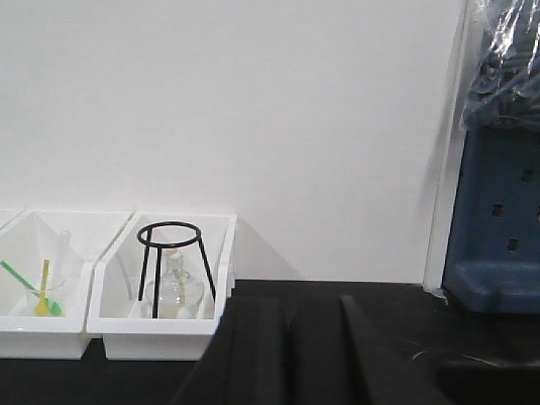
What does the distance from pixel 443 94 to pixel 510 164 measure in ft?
0.467

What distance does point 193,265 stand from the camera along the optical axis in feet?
2.272

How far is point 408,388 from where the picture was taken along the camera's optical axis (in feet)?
0.260

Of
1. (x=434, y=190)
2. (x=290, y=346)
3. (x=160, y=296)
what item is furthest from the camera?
(x=434, y=190)

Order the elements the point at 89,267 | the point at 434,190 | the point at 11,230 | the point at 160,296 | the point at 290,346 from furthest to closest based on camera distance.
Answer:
the point at 434,190, the point at 11,230, the point at 160,296, the point at 89,267, the point at 290,346

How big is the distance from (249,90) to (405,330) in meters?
0.405

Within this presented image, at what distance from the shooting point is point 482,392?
62.8 cm

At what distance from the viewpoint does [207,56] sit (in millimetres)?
703

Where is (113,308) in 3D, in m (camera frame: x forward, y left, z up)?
(0.631, 0.196, -0.133)

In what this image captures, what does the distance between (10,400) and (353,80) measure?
0.582 m

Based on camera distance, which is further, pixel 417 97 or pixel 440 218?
pixel 440 218

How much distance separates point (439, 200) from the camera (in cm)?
76.6

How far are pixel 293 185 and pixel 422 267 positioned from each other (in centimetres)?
25.8

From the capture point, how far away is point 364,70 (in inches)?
28.00

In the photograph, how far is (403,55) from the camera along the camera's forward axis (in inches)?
27.75

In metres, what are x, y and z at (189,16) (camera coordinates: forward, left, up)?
(0.686, 0.110, 0.254)

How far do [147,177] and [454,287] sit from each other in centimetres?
50.0

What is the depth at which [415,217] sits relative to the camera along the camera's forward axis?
0.787 meters

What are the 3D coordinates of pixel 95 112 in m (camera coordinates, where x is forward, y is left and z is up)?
(0.728, 0.251, 0.130)

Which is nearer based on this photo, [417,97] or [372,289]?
[417,97]

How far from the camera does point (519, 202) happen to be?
74.7 centimetres

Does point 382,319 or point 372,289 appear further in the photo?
point 372,289

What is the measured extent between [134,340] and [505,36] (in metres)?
0.595
